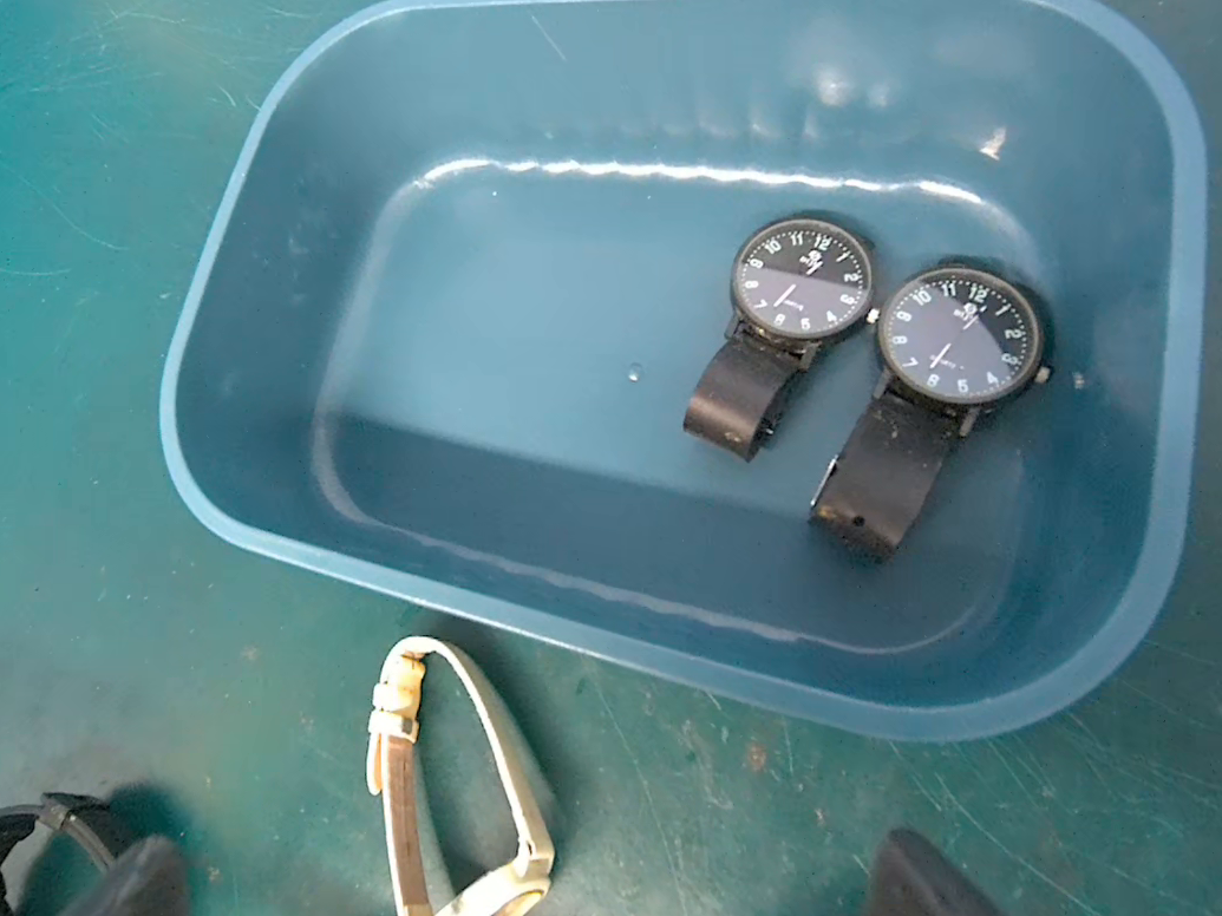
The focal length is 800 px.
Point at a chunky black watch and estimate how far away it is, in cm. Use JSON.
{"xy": [802, 285], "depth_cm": 23.4}
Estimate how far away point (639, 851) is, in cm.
21.8
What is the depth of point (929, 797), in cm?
20.1
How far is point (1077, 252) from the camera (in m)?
0.21
